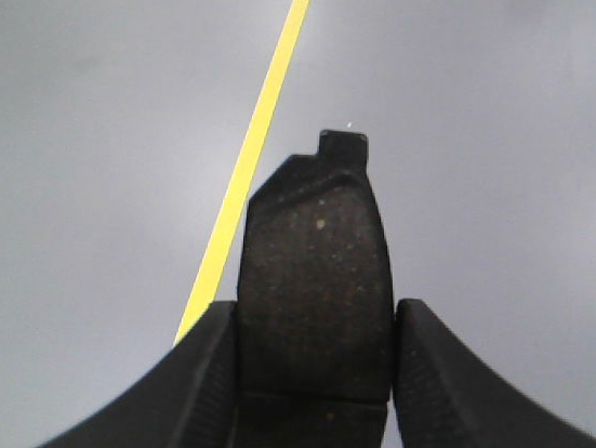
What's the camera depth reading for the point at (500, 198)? 1.28 metres.
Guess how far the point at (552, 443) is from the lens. 0.07 metres.
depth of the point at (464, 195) 1.29 metres.
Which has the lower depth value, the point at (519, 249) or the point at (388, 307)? The point at (388, 307).
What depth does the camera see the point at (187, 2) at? 1.76 metres.
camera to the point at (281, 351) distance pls 0.11 metres.
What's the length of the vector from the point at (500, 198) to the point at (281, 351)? 1.27 metres.
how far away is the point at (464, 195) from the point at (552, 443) 1.28 metres.
